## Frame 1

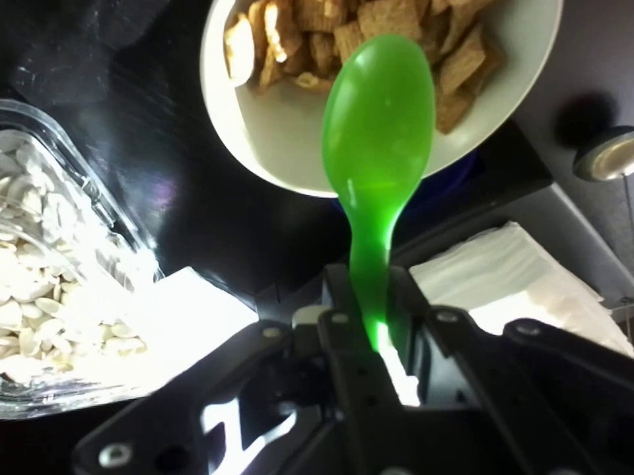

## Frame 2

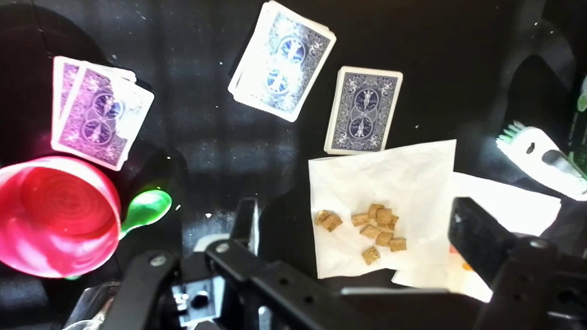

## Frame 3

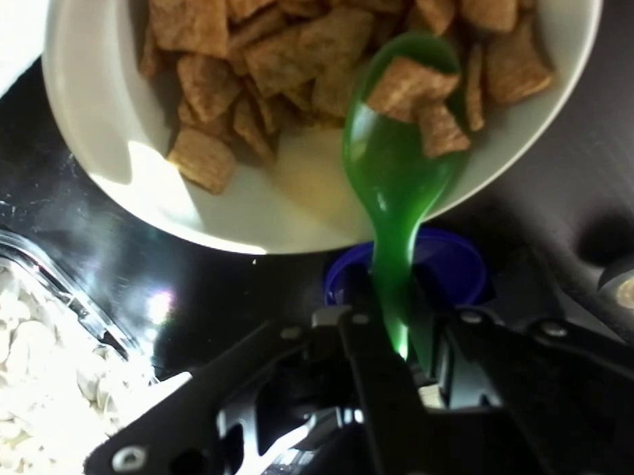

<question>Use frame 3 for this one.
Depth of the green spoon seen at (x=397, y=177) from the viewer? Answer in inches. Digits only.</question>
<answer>5.5</answer>
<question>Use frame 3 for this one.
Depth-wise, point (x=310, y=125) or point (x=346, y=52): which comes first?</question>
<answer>point (x=346, y=52)</answer>
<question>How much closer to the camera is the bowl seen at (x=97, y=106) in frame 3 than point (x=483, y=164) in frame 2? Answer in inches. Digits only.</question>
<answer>12.1</answer>
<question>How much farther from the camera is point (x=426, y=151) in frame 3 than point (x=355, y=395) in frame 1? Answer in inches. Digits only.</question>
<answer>1.8</answer>
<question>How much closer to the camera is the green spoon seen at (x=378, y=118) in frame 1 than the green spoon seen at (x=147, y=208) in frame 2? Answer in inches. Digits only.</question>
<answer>9.1</answer>
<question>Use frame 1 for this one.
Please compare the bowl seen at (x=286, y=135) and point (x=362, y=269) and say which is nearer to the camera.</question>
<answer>point (x=362, y=269)</answer>
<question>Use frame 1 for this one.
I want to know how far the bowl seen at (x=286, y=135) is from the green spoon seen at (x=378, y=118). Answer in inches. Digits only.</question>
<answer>2.5</answer>
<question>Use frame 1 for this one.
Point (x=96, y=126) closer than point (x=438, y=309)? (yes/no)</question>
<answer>no</answer>
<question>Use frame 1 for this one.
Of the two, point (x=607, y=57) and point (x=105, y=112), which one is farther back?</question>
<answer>point (x=607, y=57)</answer>
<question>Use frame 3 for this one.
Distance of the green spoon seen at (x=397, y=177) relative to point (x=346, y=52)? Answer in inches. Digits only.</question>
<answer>1.4</answer>
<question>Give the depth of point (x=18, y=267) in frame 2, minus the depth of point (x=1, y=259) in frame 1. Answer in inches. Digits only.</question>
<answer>4.6</answer>
